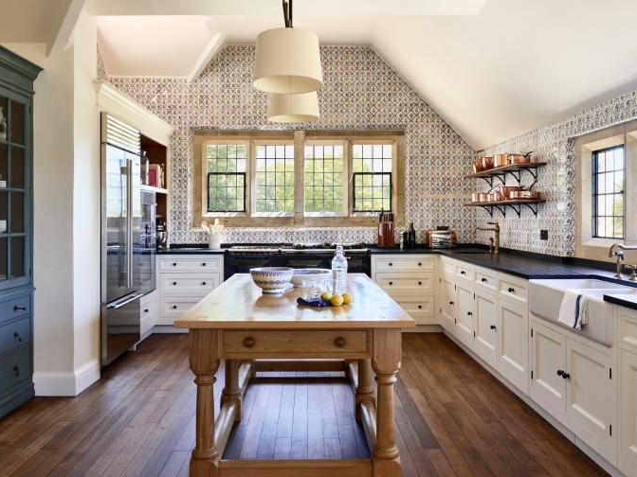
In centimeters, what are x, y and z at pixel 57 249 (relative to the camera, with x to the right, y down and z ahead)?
(-197, 8, 375)

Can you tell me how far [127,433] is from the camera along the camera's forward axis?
10.2 ft

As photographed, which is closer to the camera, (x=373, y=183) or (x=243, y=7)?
(x=243, y=7)

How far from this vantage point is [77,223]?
3.80m

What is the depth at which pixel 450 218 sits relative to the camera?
22.0 feet

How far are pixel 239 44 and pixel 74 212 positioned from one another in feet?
12.1

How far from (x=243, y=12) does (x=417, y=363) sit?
11.3ft

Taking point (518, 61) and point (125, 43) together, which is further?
point (125, 43)

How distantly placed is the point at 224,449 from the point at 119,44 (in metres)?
4.59

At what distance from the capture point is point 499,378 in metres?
4.21

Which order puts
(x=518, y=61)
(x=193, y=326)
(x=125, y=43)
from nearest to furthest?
(x=193, y=326), (x=518, y=61), (x=125, y=43)

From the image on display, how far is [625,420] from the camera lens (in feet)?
8.16

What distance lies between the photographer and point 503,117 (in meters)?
5.28

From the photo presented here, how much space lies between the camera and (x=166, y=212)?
6467 mm

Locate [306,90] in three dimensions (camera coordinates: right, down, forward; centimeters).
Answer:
(-6, -78, 263)

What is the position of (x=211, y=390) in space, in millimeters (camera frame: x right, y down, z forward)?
(-507, 722, 2366)

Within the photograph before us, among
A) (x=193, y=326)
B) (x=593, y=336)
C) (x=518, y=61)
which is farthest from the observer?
(x=518, y=61)

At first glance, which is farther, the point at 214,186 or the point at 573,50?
the point at 214,186

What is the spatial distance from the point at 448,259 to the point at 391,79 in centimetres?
257

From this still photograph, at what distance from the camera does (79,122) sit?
3.83 m

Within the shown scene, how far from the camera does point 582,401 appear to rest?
2895mm

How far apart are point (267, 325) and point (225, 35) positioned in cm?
495

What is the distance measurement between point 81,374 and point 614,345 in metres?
3.64
